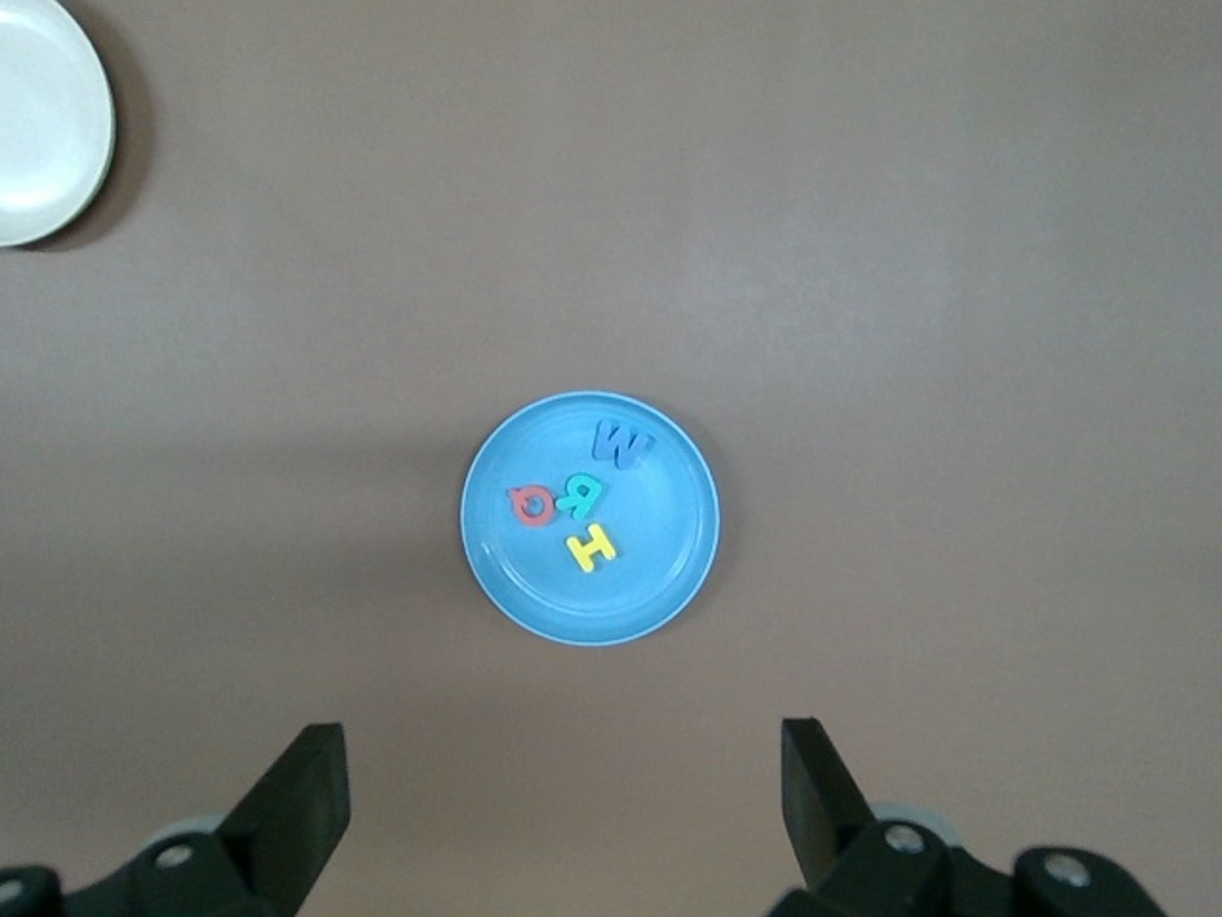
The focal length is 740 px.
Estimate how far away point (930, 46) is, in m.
0.534
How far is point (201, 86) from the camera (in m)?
0.564
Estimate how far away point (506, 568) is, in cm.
58.6
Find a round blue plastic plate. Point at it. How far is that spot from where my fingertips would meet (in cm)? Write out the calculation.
Where the fingertips would meet: pixel (566, 730), depth ≈ 16.4 cm
Round blue plastic plate: pixel (592, 516), depth ≈ 58.2 cm
Forward = object depth - fingertip depth = 58.2 - 16.4 = 41.8 cm
Right of the fingertips ≈ -0.7 cm
Down from the fingertips ≈ -1.6 cm
Total distance = sqrt(forward^2 + right^2 + down^2) = sqrt(41.8^2 + (-0.7)^2 + (-1.6)^2) = 41.8 cm
